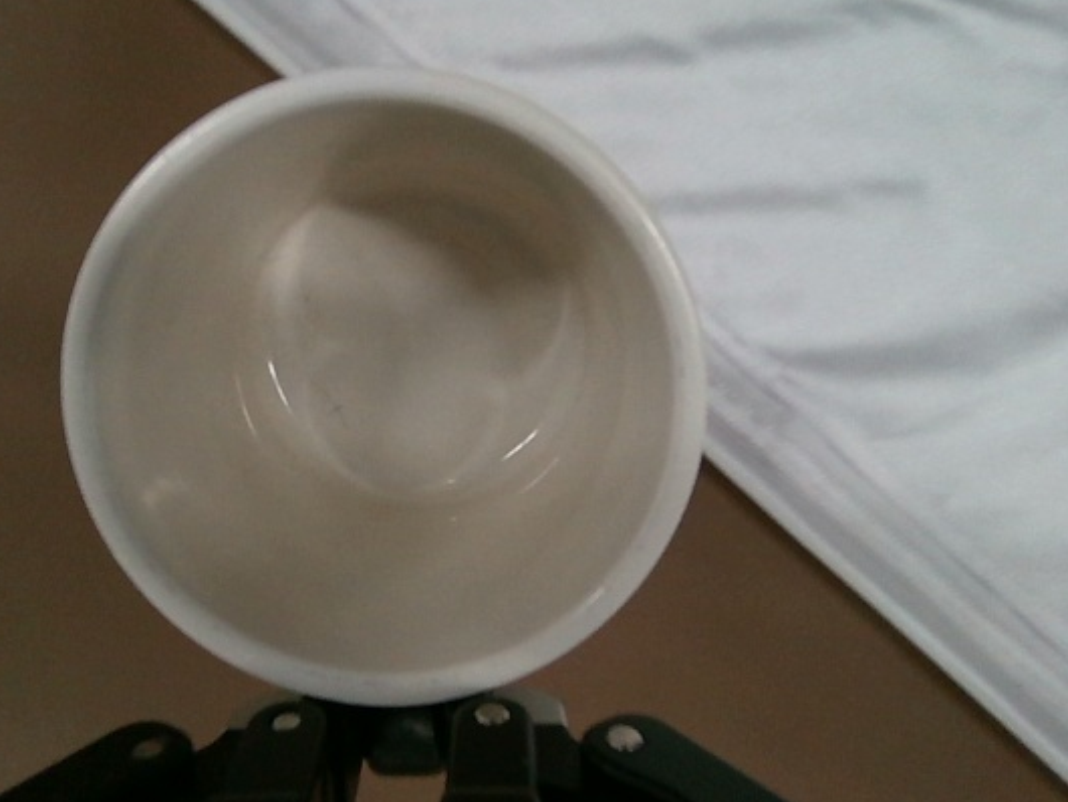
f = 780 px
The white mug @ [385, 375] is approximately 10.3 centimeters in width.
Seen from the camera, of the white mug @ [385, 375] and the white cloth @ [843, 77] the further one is the white cloth.
